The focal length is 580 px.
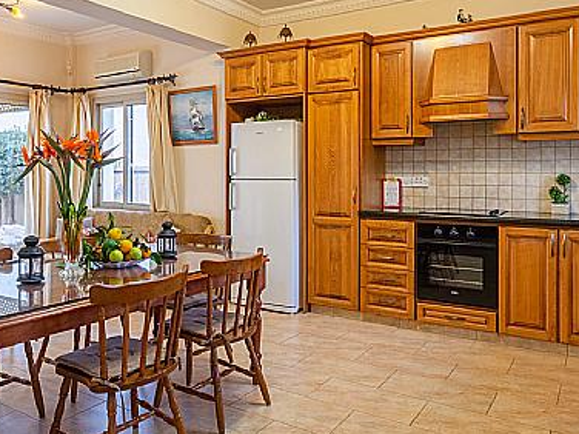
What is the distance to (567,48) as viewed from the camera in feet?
13.6

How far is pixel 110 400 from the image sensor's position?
2.25 m

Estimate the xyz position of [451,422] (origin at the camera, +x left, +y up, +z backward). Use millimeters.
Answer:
(-817, -1031, -3066)

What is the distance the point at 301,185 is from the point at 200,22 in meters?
1.72

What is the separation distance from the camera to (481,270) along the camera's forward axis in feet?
14.6

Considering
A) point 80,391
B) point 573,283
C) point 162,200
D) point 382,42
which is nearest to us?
point 80,391

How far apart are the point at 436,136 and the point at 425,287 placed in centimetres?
133

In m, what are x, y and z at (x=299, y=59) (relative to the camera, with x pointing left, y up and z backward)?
(-0.09, 1.42, -5.06)

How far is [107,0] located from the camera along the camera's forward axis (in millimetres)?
3975

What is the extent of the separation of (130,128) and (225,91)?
1696 mm

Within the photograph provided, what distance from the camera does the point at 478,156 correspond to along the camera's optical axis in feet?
16.0

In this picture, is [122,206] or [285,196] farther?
[122,206]

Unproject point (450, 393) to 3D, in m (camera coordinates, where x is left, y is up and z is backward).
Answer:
(-0.92, -1.00, -3.45)

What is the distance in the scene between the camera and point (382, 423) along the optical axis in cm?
303

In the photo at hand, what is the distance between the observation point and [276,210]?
5219 millimetres

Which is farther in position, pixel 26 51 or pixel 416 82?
pixel 26 51

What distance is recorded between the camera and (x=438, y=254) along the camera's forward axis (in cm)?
462

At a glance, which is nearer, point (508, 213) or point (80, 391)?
point (80, 391)

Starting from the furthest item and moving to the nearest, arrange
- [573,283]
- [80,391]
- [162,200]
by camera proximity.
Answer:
[162,200] → [573,283] → [80,391]

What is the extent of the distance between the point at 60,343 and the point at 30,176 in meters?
2.91

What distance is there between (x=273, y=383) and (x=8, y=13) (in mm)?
4612

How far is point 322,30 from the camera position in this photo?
5.55 metres

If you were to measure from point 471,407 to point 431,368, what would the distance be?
60 cm
